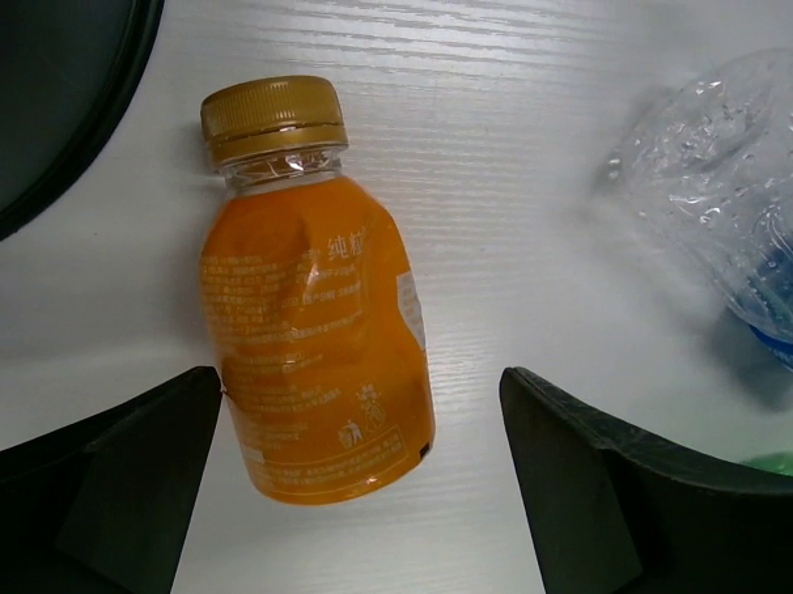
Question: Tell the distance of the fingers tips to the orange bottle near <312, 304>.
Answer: From the fingertips, the distance to the orange bottle near <312, 304> comes to 2.9 cm.

